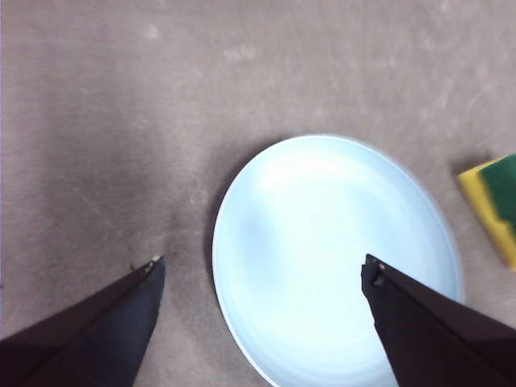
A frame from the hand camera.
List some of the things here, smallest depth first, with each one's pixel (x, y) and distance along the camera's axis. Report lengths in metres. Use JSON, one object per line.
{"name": "light blue plate", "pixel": [295, 230], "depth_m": 0.289}
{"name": "green and yellow sponge", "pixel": [489, 188], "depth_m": 0.363}

